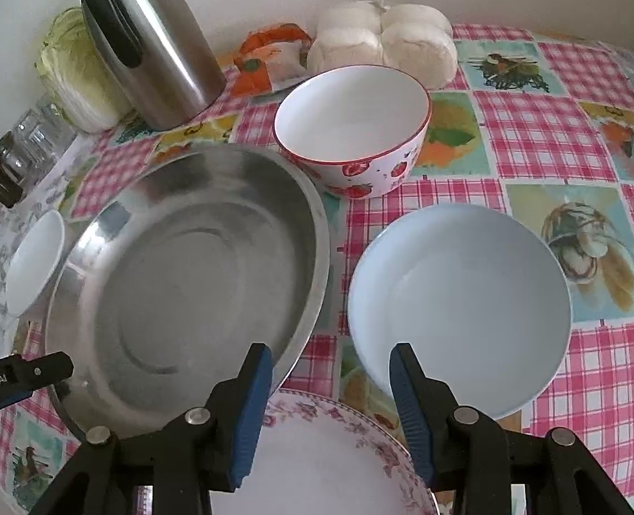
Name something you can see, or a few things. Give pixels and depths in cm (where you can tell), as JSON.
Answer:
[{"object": "floral-rimmed plate", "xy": [329, 499], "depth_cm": 15.8}, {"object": "orange packet", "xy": [269, 51], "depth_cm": 33.0}, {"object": "pale blue bowl", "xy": [462, 301], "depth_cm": 17.6}, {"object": "cabbage", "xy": [70, 69], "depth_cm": 31.0}, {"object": "large steel basin", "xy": [186, 288], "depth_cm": 22.5}, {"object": "plain white bowl", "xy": [35, 262]}]

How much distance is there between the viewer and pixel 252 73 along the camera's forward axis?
324 millimetres

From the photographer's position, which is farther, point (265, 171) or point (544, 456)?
point (265, 171)

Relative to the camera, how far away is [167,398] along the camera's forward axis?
183 mm

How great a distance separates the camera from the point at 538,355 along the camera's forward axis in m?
0.133

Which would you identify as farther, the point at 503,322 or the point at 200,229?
the point at 200,229

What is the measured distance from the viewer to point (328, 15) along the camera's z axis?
0.302 metres

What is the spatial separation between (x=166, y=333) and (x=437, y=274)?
17.8 centimetres

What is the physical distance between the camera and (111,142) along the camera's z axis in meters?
0.422

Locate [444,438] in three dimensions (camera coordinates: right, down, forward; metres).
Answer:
(0.030, 0.044, 0.069)

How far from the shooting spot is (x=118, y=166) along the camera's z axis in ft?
1.217

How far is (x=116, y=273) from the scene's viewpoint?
24.4 cm

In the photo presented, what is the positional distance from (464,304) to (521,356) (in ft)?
0.148

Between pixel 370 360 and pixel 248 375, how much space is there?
71 mm

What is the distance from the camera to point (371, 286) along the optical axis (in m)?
0.174

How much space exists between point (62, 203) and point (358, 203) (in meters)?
0.420

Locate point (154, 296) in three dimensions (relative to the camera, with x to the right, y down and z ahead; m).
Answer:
(-0.120, 0.028, 0.229)

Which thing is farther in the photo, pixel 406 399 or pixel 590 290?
pixel 590 290
